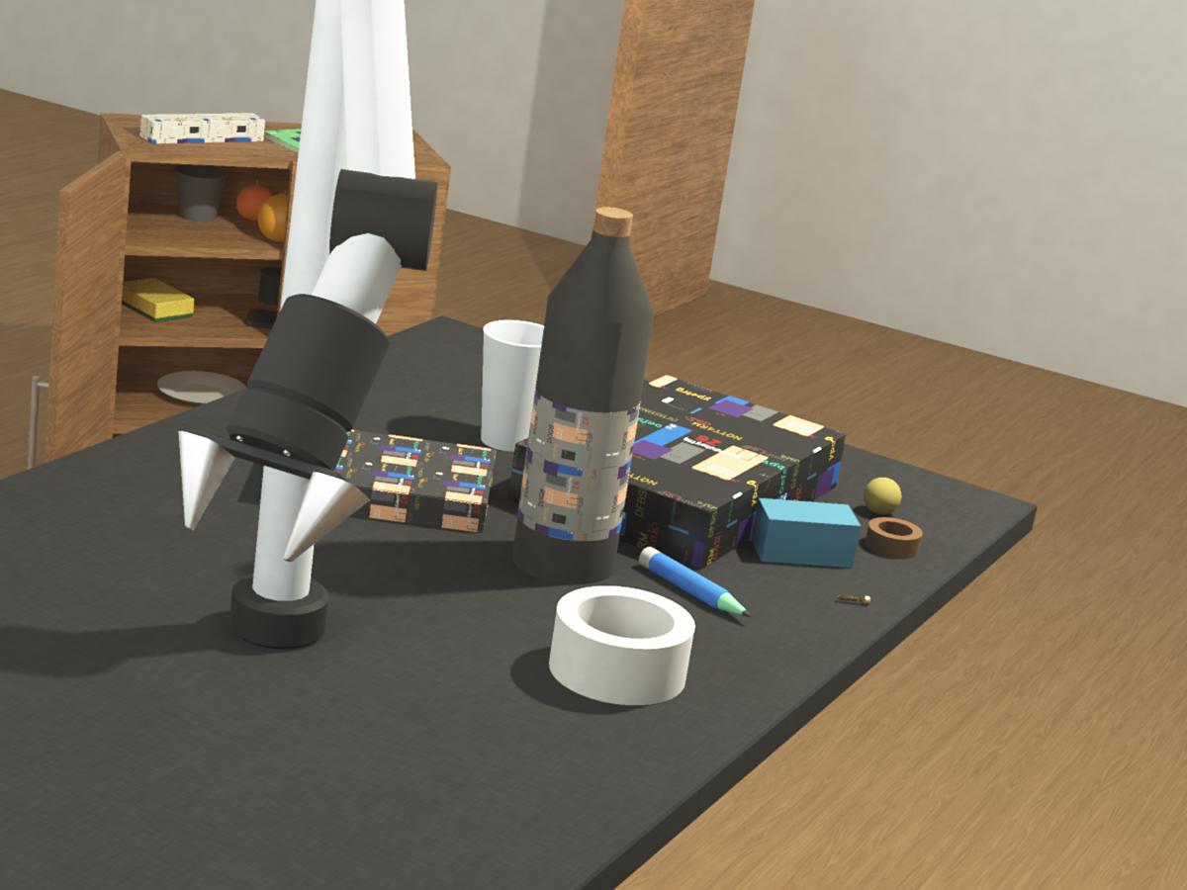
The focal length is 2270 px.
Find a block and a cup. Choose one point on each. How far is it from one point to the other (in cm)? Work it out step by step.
Block: at (805, 533), depth ≈ 199.6 cm
Cup: at (508, 381), depth ≈ 213.1 cm
Difference across the image ≈ 29.9 cm
Depth difference = 213.1 − 199.6 = 13.5 cm
Total distance = √(difference across the image² + depth difference²) = √(29.9² + 13.5²) = 32.8 cm
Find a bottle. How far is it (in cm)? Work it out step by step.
Pixel: (585, 411)
Edge pixels: (562, 583), (614, 208)
Size in the image = √((614 − 562)² + (583 − 208)²) = 379 px
Actual size ≈ 31.8 cm
Depth = focal length × actual size / size in the image = 2270 × 31.8 / 379 = 190.5 cm
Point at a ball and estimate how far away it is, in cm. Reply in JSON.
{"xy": [882, 495], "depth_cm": 212.3}
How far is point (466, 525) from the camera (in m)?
1.972
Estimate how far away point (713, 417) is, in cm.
216.5
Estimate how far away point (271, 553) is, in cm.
170.3
